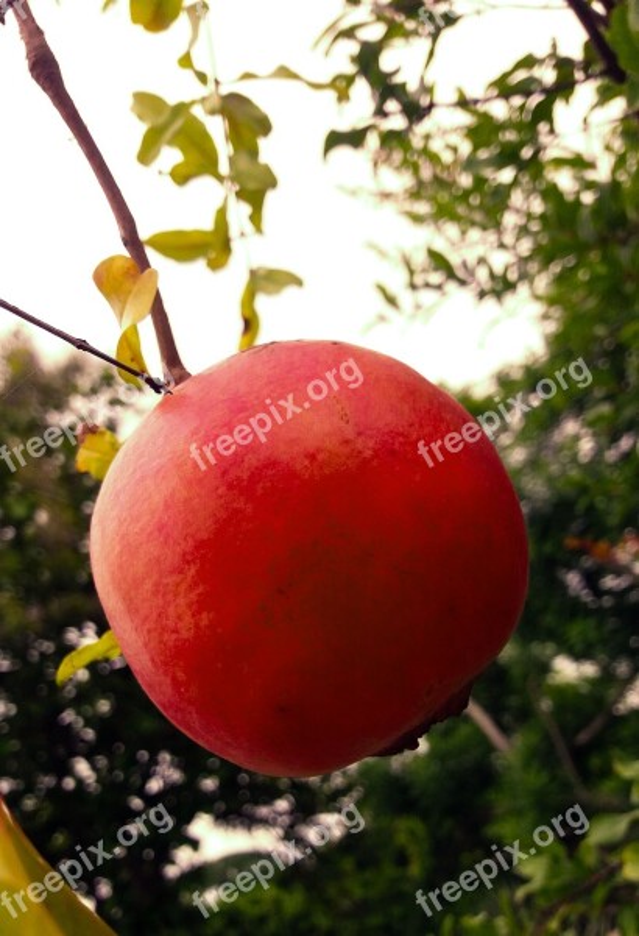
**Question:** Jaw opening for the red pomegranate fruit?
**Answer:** 9 centimetres.

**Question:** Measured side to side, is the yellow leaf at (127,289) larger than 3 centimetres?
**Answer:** Nope.

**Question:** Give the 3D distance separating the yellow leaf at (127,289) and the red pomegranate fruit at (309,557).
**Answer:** 8 centimetres.

